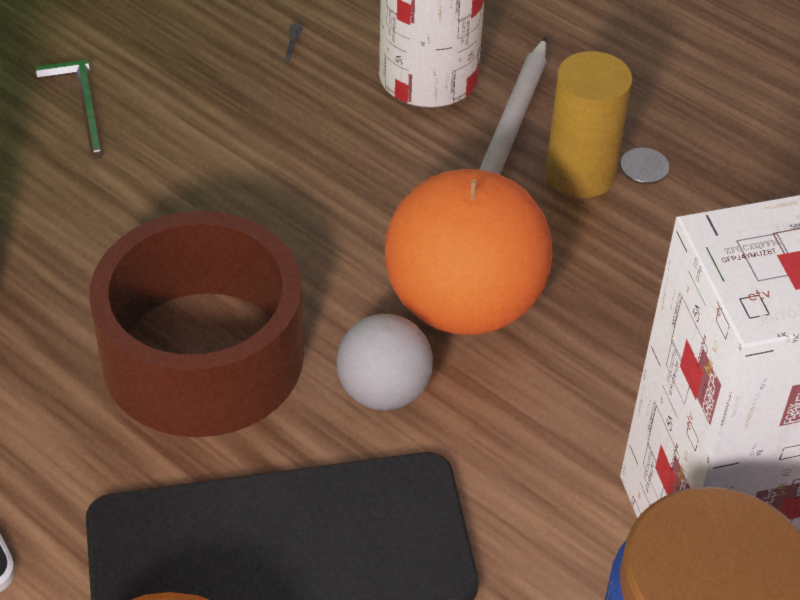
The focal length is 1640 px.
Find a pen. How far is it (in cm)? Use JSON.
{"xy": [515, 110], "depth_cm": 85.4}
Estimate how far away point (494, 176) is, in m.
0.744
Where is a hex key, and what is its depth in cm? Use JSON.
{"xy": [85, 98], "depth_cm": 86.0}
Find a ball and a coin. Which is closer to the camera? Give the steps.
Ball: at (384, 362), depth ≈ 70.8 cm
Coin: at (644, 166), depth ≈ 84.2 cm
Comparison: 70.8 < 84.2
Closer to the camera: ball
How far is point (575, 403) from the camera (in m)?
0.744
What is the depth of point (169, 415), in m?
0.717
